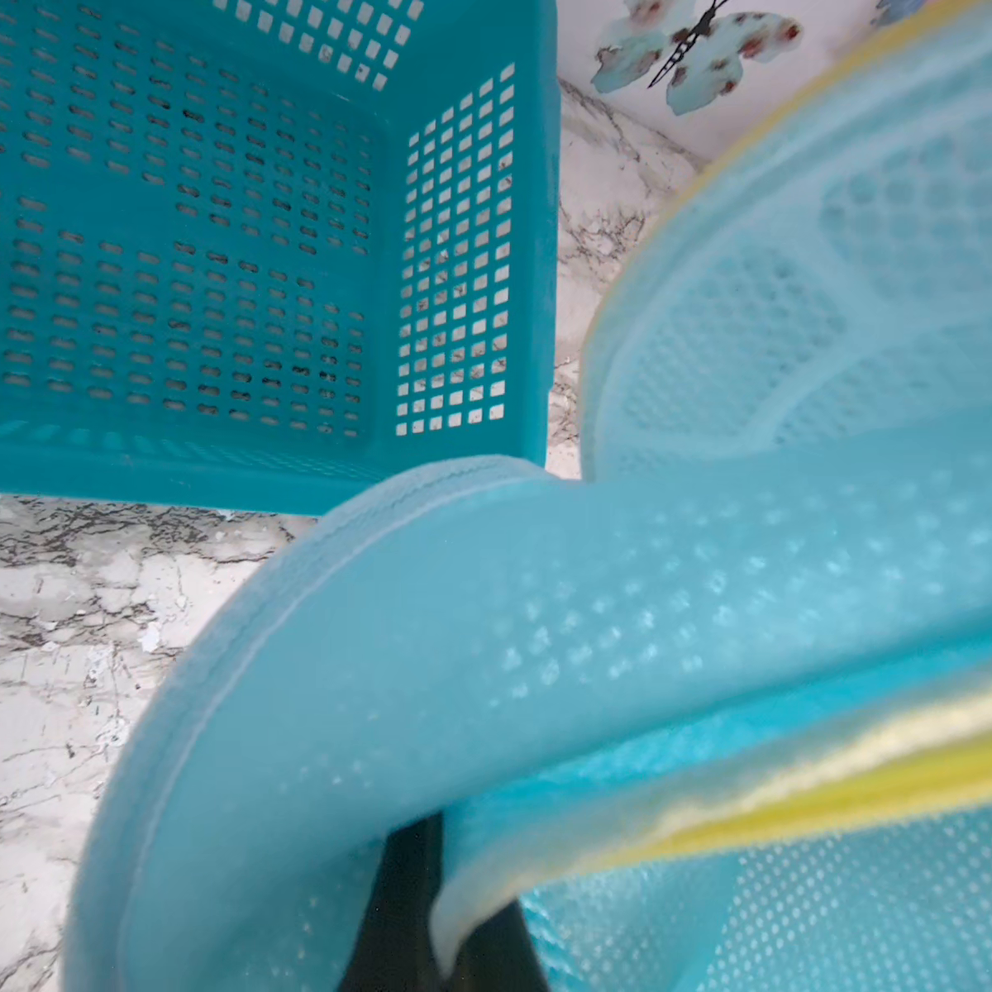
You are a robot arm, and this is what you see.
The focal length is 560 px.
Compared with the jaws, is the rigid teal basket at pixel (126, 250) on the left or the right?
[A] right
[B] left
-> [B]
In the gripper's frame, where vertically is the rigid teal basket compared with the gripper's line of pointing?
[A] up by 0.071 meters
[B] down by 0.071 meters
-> [A]
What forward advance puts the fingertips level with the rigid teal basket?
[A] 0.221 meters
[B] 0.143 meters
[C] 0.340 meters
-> [A]
